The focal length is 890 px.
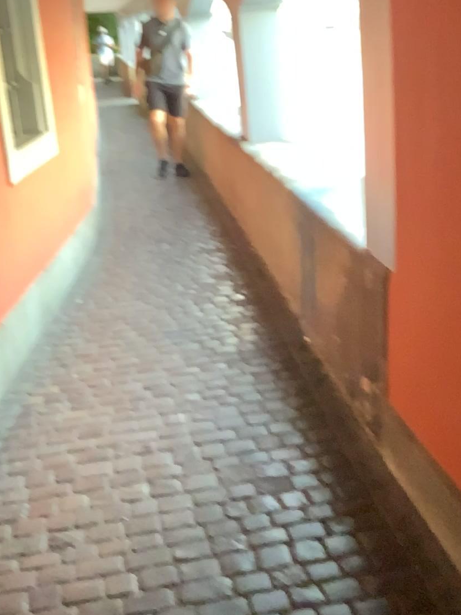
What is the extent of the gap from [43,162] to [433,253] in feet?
9.29

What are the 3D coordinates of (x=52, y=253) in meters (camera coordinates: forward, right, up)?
(4.79, -0.95, 0.29)

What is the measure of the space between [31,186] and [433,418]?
2580 millimetres

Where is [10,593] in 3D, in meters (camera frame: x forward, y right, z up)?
(2.38, -0.57, -0.74)

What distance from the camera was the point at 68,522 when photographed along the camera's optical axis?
2.67 metres

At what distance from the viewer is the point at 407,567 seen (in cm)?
231

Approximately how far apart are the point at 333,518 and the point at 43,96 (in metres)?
3.00

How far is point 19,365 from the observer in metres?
3.84

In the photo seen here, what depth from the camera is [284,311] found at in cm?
432

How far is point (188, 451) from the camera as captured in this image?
9.94 feet

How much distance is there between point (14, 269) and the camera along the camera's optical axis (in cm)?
396

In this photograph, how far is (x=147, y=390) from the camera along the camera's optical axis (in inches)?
140

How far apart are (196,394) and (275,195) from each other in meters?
1.55

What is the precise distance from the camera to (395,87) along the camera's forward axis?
2.42m

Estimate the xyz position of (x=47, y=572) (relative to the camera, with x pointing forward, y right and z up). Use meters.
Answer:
(2.45, -0.49, -0.71)

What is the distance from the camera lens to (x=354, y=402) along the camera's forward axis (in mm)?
3177
